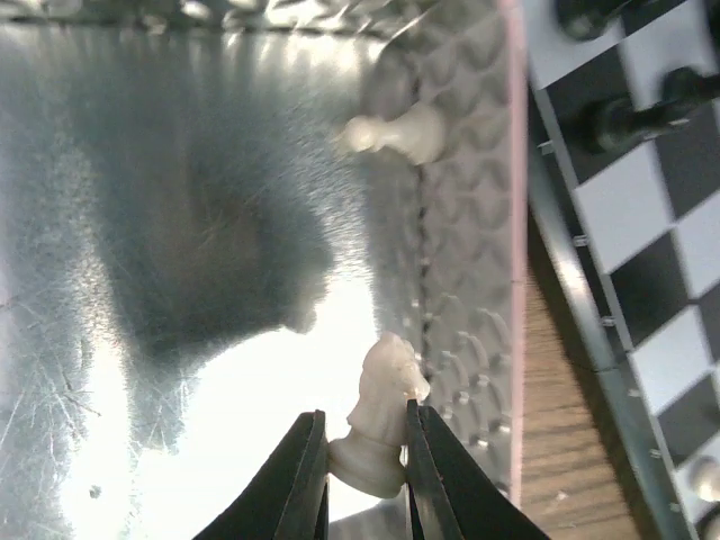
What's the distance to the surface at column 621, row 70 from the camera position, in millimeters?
~129 millimeters
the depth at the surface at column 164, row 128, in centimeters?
~10.6 centimeters
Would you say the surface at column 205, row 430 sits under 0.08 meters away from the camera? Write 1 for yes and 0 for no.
0
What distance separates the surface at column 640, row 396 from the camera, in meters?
~0.158 meters
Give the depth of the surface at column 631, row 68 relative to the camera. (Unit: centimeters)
~13.0 centimeters
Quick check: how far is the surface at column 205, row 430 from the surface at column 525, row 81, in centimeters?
~13.1 centimeters
